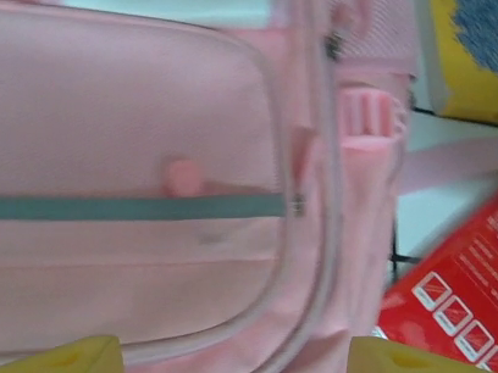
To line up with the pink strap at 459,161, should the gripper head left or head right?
right
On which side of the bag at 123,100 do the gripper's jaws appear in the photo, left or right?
right
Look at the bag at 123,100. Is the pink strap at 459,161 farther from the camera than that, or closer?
farther
